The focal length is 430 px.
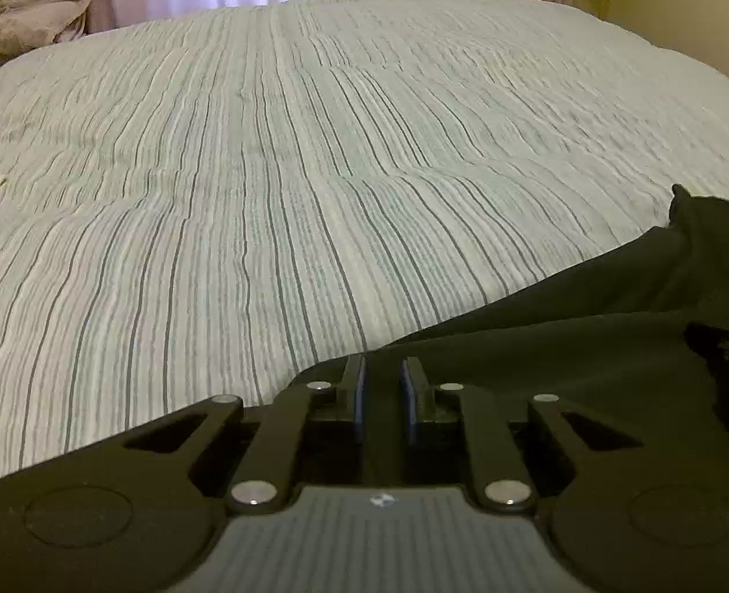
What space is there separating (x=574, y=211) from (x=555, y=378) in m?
0.163

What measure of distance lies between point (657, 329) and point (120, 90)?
0.665 metres

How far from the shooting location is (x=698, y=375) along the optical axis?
162 millimetres

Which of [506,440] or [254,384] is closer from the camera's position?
[506,440]

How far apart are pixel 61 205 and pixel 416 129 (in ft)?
1.071

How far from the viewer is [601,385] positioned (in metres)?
0.160

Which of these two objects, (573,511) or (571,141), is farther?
(571,141)

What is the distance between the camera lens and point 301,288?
22.4 centimetres

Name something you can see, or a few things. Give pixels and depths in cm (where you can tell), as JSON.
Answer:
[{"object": "crumpled pink blanket", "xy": [35, 2]}, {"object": "striped bed cover", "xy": [286, 195], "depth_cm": 30.5}, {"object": "black garment", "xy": [592, 350], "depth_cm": 16.8}]

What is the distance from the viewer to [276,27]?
28.34 inches

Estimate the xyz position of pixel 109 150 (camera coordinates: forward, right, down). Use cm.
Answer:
(37.4, -26.0, -14.3)

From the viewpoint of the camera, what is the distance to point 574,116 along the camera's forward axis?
0.418m

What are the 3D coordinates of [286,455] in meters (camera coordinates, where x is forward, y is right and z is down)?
(0.075, -0.014, 0.029)

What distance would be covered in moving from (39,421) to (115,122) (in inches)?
15.89

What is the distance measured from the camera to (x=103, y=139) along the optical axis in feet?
1.299

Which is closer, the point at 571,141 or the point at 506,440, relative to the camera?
the point at 506,440

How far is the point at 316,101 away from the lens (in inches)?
17.04

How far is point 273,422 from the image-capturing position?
0.087 m
